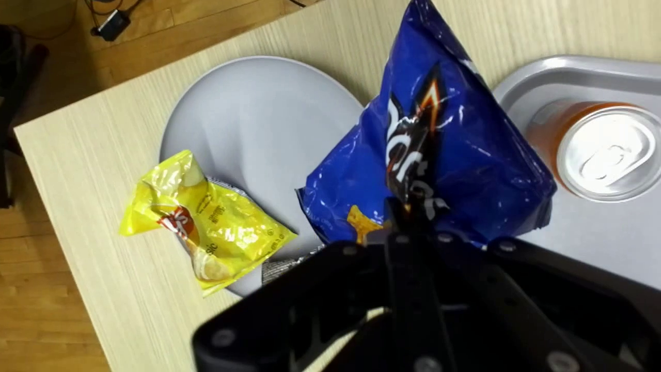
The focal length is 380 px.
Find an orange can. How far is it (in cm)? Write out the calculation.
Location: (609, 150)
Opposite edges: (590, 199), (596, 101)
Span in pixels = √((596 - 590)² + (199 - 101)²) = 98 px
Real span ≈ 5.5 cm
Distance from the camera = focal length × real span / span in pixels = 380 × 5.5 / 98 = 21.3 cm
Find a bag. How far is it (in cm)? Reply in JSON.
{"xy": [475, 170], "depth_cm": 14.4}
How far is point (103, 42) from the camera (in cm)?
137.4
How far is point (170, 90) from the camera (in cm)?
41.4
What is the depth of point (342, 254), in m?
0.118
